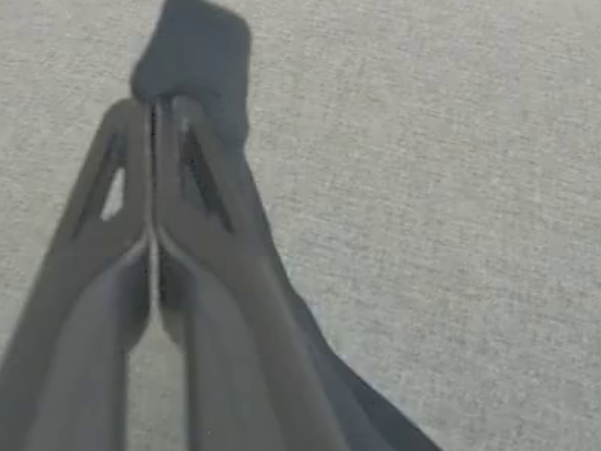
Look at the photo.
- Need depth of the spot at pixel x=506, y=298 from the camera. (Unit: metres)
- 0.279 metres
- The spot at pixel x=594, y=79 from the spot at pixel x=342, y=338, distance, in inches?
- 6.2 inches
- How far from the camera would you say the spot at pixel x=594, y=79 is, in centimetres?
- 33.1 centimetres
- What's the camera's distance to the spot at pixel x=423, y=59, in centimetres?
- 32.7 centimetres
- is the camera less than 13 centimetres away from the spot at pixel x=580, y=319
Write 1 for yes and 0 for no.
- 0
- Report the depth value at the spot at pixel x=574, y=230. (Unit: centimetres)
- 29.4 centimetres
